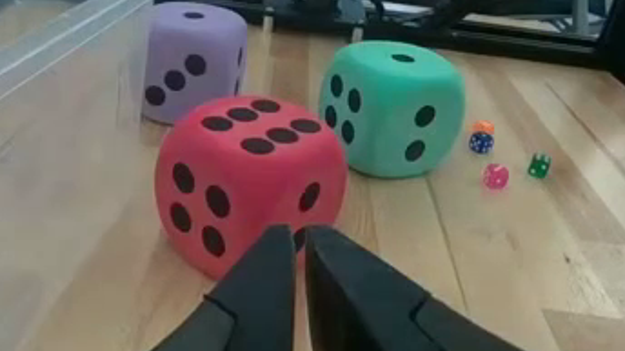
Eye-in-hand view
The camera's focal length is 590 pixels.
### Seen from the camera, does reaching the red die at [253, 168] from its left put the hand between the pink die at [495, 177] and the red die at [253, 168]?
no

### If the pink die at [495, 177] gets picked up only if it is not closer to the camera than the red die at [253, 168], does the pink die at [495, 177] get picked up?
yes

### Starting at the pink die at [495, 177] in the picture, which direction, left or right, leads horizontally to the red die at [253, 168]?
left

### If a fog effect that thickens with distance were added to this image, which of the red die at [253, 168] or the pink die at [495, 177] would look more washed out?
the pink die

